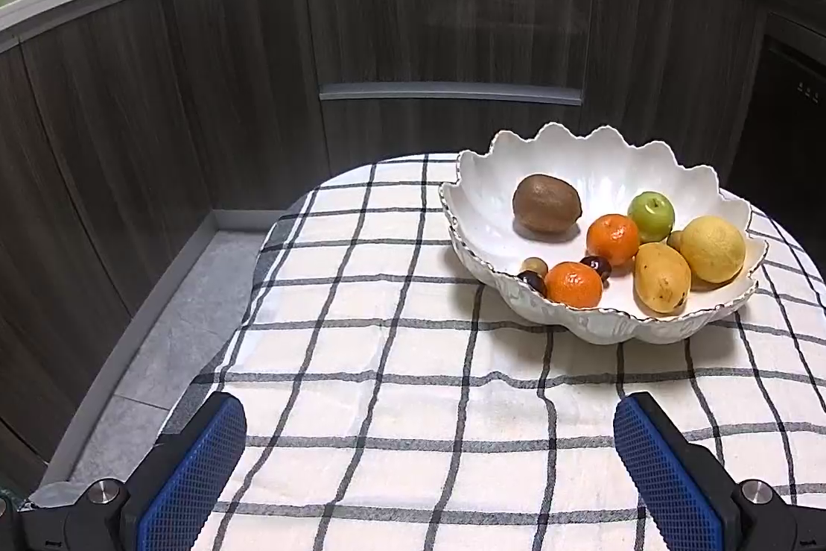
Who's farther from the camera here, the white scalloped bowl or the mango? The white scalloped bowl
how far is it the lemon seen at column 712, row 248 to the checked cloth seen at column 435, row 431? 0.255 m
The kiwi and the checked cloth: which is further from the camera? The kiwi
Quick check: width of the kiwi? 0.064 m
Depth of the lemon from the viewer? 0.316 m
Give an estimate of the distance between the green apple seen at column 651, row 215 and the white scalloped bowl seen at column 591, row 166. 0.108 m
